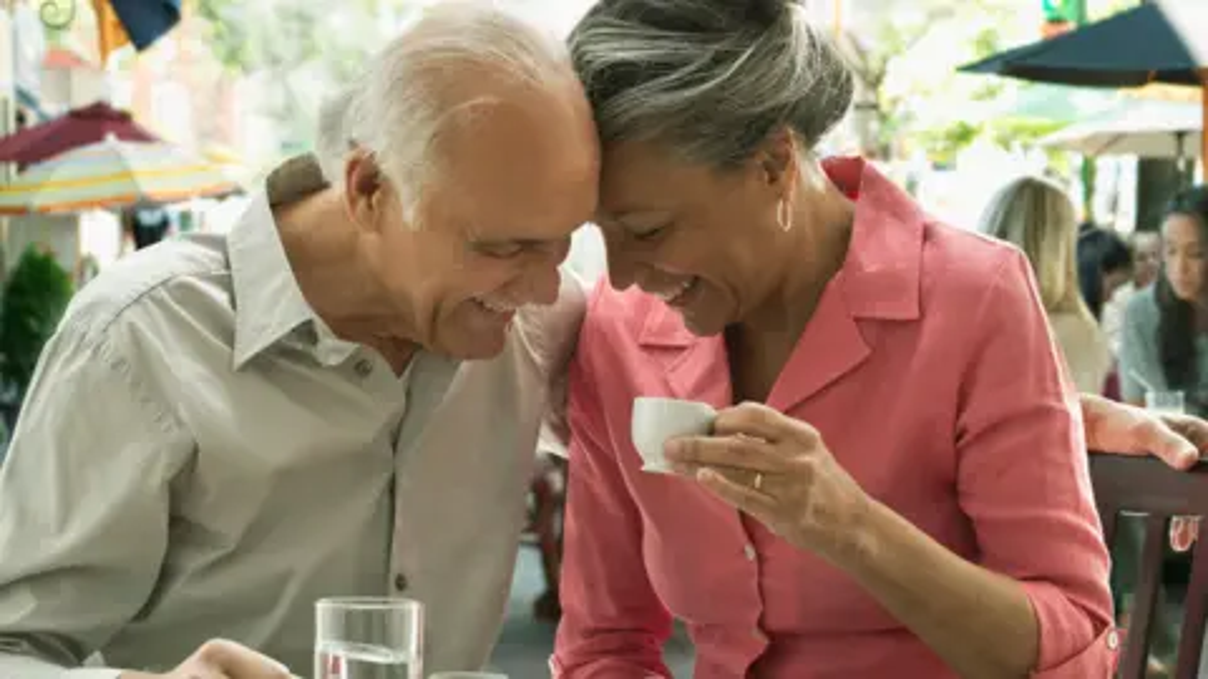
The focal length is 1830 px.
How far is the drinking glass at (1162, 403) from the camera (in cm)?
520.1
